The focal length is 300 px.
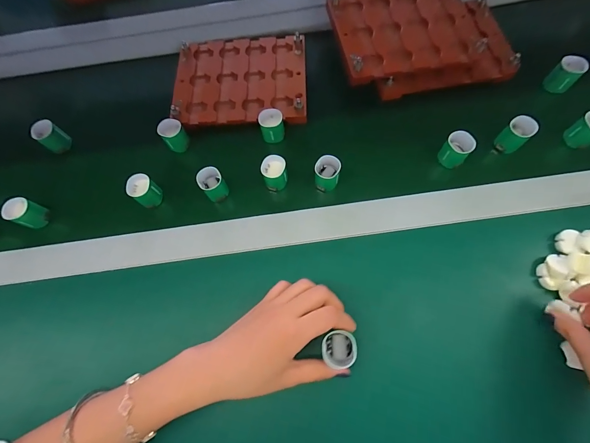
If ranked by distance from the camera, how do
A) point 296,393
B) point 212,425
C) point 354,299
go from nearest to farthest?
point 212,425 < point 296,393 < point 354,299

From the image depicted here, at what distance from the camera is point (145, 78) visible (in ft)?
1.899

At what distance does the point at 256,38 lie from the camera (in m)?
0.455

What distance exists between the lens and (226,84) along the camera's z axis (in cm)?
43.1

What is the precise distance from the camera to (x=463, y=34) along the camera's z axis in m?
0.404

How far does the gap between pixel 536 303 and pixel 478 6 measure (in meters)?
0.422

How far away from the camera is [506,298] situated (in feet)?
1.086

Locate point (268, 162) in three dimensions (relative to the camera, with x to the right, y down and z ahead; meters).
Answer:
(-0.033, -0.072, 0.366)

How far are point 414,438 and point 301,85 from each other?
0.465 meters

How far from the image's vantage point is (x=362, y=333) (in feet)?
1.341

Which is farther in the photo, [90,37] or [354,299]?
[90,37]

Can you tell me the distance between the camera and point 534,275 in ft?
1.041

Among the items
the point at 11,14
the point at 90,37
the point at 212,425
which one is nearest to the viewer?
the point at 212,425

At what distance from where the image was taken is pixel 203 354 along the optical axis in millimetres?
262

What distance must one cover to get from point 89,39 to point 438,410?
716 mm

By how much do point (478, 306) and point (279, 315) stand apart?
0.802 ft

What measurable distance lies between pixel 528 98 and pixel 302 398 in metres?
0.509

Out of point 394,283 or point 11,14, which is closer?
point 394,283

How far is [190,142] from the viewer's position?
41.5 cm

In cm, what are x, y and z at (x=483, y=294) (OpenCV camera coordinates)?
(21.8, 8.4, 34.9)

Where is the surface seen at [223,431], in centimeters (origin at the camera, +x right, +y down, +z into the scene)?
(-8.1, 23.6, 33.8)

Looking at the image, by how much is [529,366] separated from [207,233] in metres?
0.372

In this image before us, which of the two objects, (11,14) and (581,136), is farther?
(11,14)
